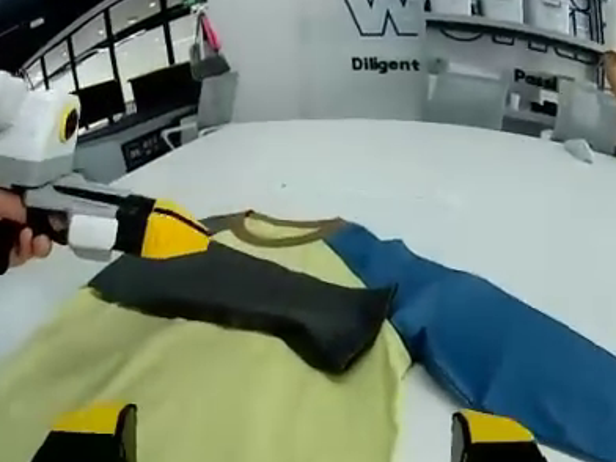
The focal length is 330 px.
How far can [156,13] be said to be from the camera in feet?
10.02

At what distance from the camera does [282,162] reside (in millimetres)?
640

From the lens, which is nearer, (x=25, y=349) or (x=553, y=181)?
(x=25, y=349)

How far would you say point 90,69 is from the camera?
363.0cm

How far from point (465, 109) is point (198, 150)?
147.2 centimetres

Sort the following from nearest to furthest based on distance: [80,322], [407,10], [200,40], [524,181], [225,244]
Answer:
[80,322]
[225,244]
[524,181]
[407,10]
[200,40]

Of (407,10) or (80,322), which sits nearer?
(80,322)

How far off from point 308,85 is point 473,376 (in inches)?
106.20

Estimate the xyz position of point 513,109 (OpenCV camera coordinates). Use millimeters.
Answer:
(1235, -757, 1630)

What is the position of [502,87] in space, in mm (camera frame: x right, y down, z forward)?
(1051, -797, 1455)

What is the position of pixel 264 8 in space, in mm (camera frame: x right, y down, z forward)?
(-317, -1848, 2278)

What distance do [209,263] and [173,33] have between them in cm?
392.6

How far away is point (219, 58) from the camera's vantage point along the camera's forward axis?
2.32 meters

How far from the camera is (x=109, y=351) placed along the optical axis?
0.23 metres

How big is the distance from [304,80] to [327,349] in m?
2.68

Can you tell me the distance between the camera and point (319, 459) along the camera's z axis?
0.15 m

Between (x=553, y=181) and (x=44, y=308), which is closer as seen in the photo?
(x=44, y=308)

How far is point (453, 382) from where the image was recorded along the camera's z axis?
0.18 meters

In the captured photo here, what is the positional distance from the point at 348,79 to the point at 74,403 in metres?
2.70

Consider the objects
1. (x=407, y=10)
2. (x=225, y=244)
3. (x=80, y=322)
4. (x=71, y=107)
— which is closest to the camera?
(x=71, y=107)

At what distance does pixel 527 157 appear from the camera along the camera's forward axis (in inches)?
24.37

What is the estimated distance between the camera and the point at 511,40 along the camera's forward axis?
1.86 meters

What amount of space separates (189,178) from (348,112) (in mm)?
2217
